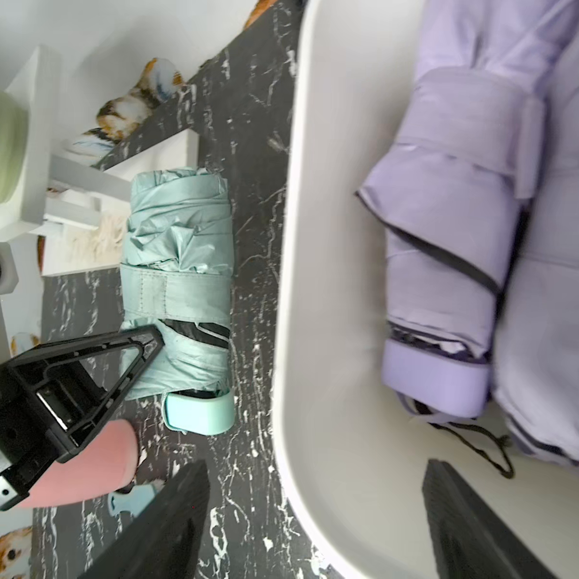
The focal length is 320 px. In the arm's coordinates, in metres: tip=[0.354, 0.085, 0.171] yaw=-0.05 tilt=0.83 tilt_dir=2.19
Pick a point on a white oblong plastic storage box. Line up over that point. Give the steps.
White oblong plastic storage box: at (354, 453)
Spot straight below the gripper: (418, 420)
Gap right in the image ≈ -0.019 m
Gap up in the image ≈ -0.011 m
Image right, in the arm's axes = (cos(yaw), sin(yaw)) = (cos(-0.05), sin(-0.05)) = (0.999, -0.050)
Image up, in the arm's axes = (-sin(yaw), cos(yaw)) = (0.050, 0.999)
Move = gap right · image right + gap up · image up = -0.019 · (0.999, -0.050) + (-0.011) · (0.050, 0.999) = (-0.020, -0.010) m
New position = tip + move = (0.354, 0.085) + (-0.020, -0.010) = (0.334, 0.075) m
Distance to move = √((-0.020)² + (-0.010)²) = 0.022 m
Lined up before the move (within 0.02 m)? 0.022 ≥ 0.02, so no
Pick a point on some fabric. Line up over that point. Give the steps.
Fabric: at (177, 254)
Spot straight below the gripper: (418, 420)
Gap right in the image ≈ -0.137 m
Gap up in the image ≈ 0.090 m
Image right, in the arm's axes = (cos(yaw), sin(yaw)) = (cos(-0.05), sin(-0.05)) = (0.999, -0.050)
Image up, in the arm's axes = (-sin(yaw), cos(yaw)) = (0.050, 0.999)
Move = gap right · image right + gap up · image up = -0.137 · (0.999, -0.050) + 0.090 · (0.050, 0.999) = (-0.132, 0.097) m
New position = tip + move = (0.354, 0.085) + (-0.132, 0.097) = (0.222, 0.182) m
Distance to move = √((-0.132)² + 0.097²) = 0.164 m
Lined up before the move (within 0.02 m)? 0.164 ≥ 0.02, so no
